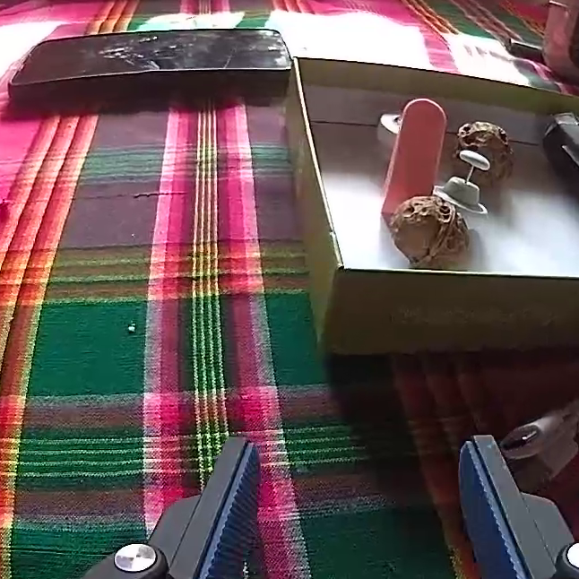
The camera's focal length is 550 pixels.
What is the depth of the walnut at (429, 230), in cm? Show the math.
True size ≈ 2.4 cm
Edges: (399, 249), (459, 213)
Size in the image = √((459 - 399)² + (249 - 213)²) = 70 px
Depth = focal length · true size / size in the image = 550 · 2.4 / 70 = 18.9 cm
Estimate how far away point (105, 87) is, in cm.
25.2
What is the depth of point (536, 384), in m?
0.179
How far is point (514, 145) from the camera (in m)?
0.284
